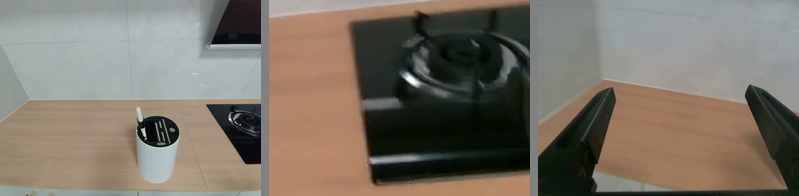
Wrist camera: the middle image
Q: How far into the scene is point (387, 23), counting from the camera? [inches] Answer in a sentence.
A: The distance from the camera to point (387, 23) is 29.6 inches.
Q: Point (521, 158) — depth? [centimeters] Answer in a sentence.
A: Point (521, 158) appears at a camera distance of 53.8 centimeters.
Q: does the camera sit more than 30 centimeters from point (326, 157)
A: yes
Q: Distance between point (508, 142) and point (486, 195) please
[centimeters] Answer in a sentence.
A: The distance from point (508, 142) to point (486, 195) is 8.3 centimeters.
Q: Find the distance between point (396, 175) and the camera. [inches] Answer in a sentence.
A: In this image, the depth of point (396, 175) is roughly 20.3 inches.
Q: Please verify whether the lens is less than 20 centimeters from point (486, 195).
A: no
